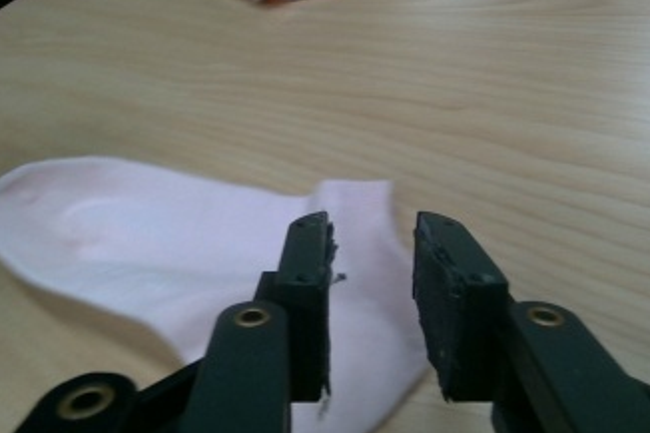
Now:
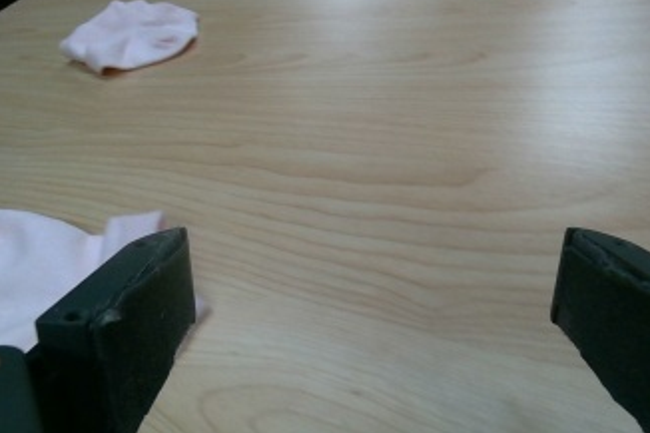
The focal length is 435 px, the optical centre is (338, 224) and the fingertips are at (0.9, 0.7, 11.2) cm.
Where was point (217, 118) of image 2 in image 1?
[421, 69]
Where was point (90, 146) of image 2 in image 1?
[261, 88]
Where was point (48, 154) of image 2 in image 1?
[211, 92]
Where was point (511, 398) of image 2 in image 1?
out of view
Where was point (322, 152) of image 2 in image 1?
[587, 132]
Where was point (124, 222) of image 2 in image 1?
[344, 188]
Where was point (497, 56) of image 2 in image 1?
out of view
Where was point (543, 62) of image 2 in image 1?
out of view
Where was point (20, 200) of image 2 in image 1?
[187, 145]
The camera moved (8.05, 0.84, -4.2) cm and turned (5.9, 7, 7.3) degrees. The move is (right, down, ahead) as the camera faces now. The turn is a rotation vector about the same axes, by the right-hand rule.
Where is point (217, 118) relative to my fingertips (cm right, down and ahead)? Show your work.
Match in image 1: (421, 69)
Lens distortion: small
Corrected for the turn = (421, 69) rotated by (-5.9, -7, -7.3) degrees = (349, 114)
Parallax in x = 349 - 217 = 132 px
Pixels from centre = 349 - 338 = 11 px
Depth = (focal length * move right - pixels from centre * move ahead) / parallax = (435 * 8.05 - 11 * (-4.2)) / 132 = (3501.75 - (-46.2)) / 132 = 3547.95 / 132 = 26.9 cm
Right of the camera = (x - centre x) * depth / focal length = (217 - 338) * 26.9 / 435 = -7.5 cm
Down from the camera = (y - centre y) * depth / focal length = (118 - 224) * 26.9 / 435 = -6.6 cm
Offset = (right, down, depth) - fingertips = (-7.5, -6.6, 26.9) - (0.9, 0.7, 11.2) = (-8.4, -7.3, 15.7) cm
If I closed now, would that point be between the fingertips? no
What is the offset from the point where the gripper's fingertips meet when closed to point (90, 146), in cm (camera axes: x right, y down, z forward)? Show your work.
Match in image 1: (261, 88)
Lens distortion: small
Corrected for the turn = (261, 88) rotated by (-5.9, -7, -7.3) degrees = (193, 146)
Parallax in x = 193 - 90 = 103 px
Pixels from centre = 193 - 338 = -145 px
Depth = (focal length * move right - pixels from centre * move ahead) / parallax = (435 * 8.05 - (-145) * (-4.2)) / 103 = (3501.75 - 609) / 103 = 2892.75 / 103 = 28.1 cm
Right of the camera = (x - centre x) * depth / focal length = (90 - 338) * 28.1 / 435 = -16.0 cm
Down from the camera = (y - centre y) * depth / focal length = (146 - 224) * 28.1 / 435 = -5.0 cm
Offset = (right, down, depth) - fingertips = (-16.0, -5.0, 28.1) - (0.9, 0.7, 11.2) = (-16.9, -5.7, 16.9) cm
If I closed now, would that point be between the fingertips? no
